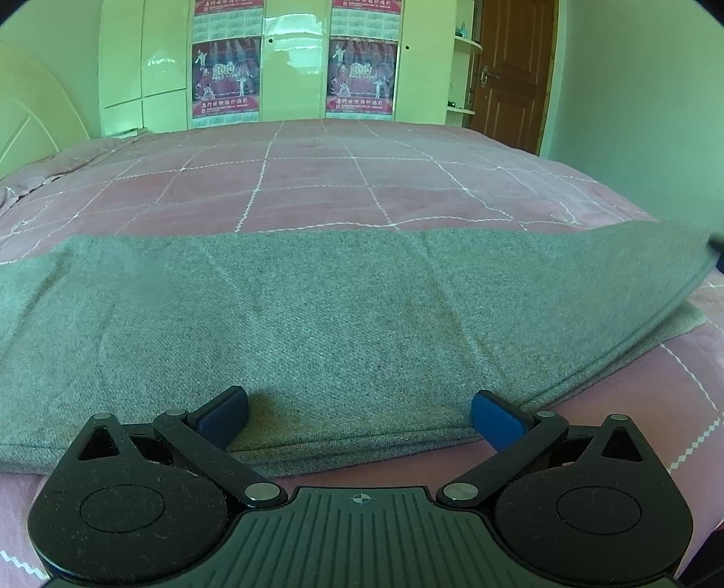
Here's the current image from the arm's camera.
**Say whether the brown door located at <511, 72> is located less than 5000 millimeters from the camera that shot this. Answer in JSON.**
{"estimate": true}

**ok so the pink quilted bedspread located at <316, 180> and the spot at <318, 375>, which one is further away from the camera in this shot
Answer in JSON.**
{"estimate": "pink quilted bedspread located at <316, 180>"}

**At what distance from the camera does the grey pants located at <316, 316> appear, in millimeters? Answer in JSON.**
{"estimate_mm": 179}

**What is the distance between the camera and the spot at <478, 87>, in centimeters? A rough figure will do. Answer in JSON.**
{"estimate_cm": 202}

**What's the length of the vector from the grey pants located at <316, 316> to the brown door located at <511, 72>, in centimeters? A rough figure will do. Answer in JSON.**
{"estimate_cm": 287}

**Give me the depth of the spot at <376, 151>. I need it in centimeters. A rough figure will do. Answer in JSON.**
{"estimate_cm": 61}

